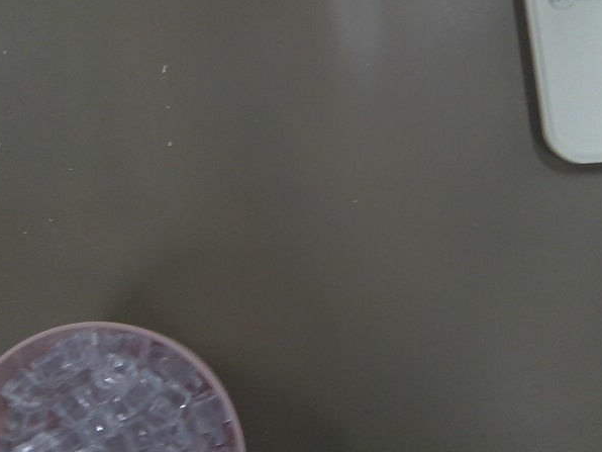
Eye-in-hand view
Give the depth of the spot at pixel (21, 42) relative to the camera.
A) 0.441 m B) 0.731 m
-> A
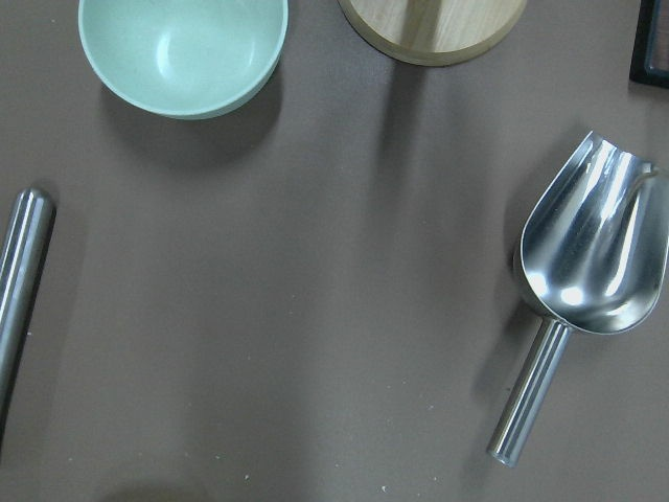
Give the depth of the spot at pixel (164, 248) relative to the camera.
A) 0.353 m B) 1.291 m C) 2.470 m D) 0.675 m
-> A
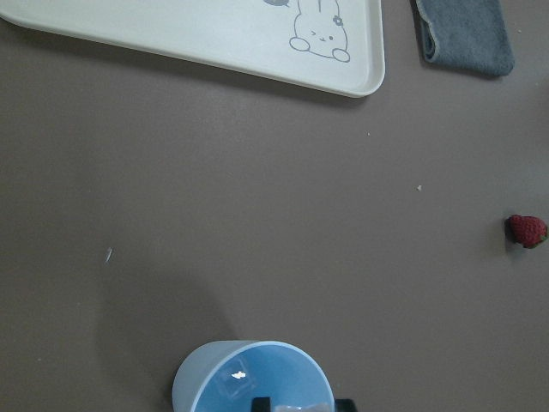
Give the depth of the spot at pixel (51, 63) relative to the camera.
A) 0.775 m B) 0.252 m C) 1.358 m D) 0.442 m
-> B
